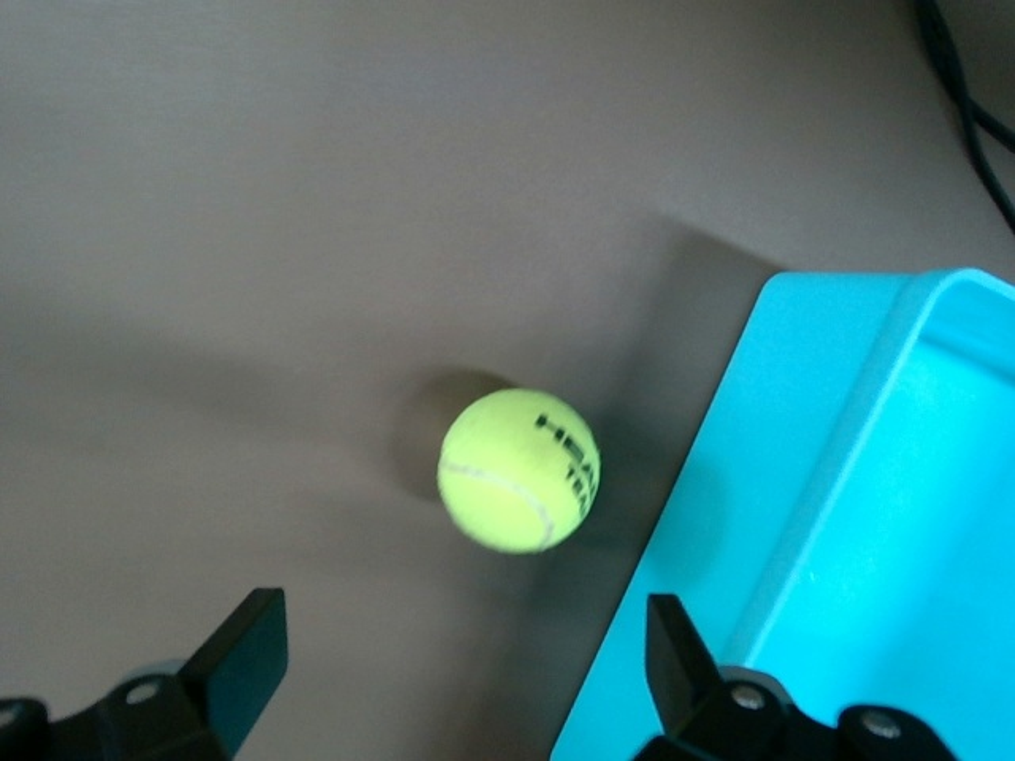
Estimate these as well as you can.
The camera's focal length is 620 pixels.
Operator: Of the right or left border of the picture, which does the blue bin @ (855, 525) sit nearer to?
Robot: Right
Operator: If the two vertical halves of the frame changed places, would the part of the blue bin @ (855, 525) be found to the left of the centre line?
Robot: Yes
